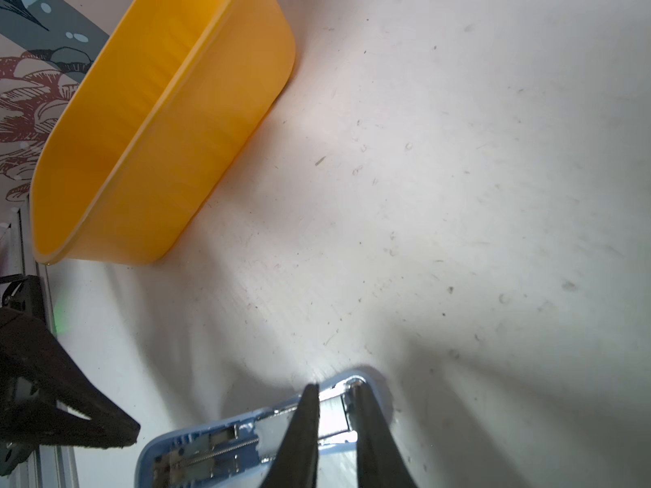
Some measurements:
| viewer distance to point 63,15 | 41.3 centimetres |
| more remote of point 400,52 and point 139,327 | point 139,327 |
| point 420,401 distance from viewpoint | 11.4 centimetres |
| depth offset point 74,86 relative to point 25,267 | 6.3 centimetres |
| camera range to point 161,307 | 21.8 centimetres |
